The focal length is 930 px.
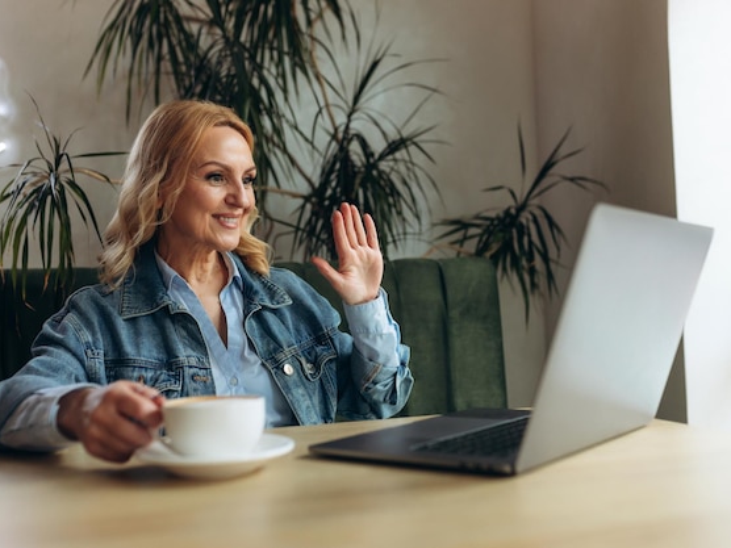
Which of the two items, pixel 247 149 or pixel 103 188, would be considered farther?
pixel 103 188

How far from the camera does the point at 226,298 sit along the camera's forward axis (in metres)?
1.74

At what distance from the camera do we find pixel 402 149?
3295 millimetres

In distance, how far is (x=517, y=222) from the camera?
3.00 meters

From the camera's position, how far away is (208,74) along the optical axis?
2772 mm

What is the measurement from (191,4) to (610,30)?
131cm

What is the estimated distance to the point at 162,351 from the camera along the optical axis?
5.17 ft

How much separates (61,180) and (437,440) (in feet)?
5.75

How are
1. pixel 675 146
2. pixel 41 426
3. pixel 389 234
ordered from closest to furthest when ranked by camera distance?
pixel 41 426 → pixel 675 146 → pixel 389 234

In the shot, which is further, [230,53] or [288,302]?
[230,53]

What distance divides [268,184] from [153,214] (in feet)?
4.42

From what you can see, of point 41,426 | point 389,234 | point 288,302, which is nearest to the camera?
point 41,426

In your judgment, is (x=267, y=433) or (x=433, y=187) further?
(x=433, y=187)

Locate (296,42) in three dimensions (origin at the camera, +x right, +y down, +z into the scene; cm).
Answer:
(-21, -69, 279)

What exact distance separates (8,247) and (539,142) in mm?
1867

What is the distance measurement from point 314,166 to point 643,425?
7.01 ft

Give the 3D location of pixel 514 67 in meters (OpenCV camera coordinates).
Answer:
(0.55, -0.75, 3.42)

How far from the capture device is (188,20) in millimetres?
2898

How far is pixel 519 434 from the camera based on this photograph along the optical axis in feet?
3.40

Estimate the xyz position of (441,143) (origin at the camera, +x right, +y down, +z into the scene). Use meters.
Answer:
(0.27, -0.47, 3.34)

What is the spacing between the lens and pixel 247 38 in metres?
3.05

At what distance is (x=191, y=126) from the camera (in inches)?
70.7

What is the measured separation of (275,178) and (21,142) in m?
0.77
